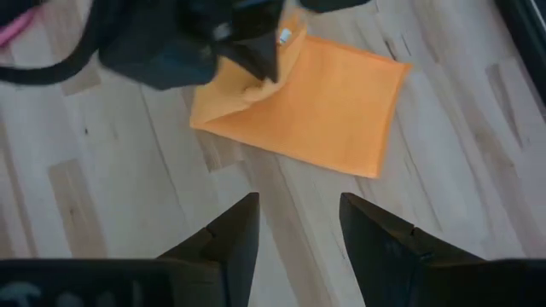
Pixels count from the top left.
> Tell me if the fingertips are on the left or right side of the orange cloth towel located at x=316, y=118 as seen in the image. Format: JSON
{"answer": "left"}
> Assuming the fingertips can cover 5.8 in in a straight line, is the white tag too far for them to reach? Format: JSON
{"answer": true}
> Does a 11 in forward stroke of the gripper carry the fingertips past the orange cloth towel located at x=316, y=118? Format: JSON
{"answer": true}
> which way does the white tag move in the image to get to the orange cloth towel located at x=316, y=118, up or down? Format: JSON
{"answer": "down"}
